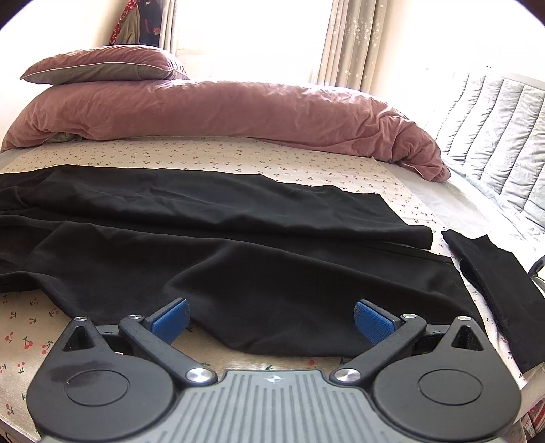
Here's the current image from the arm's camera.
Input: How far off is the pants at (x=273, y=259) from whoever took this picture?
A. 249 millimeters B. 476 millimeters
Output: A
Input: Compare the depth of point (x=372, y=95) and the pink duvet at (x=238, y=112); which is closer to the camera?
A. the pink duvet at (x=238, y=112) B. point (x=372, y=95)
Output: A
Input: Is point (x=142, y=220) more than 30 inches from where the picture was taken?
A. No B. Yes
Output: A
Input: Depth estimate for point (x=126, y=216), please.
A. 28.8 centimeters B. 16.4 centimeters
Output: A
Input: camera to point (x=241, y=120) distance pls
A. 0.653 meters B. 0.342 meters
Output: A
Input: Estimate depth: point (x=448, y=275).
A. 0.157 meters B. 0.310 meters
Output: B
